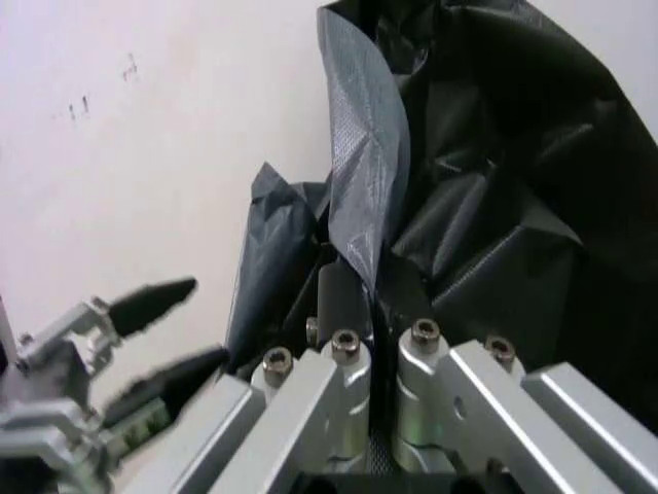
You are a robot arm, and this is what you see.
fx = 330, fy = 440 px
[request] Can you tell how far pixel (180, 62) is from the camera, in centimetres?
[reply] 40.7 centimetres.
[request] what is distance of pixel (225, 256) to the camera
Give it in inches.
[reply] 16.8 inches.
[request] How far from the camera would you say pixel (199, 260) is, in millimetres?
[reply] 442 millimetres.
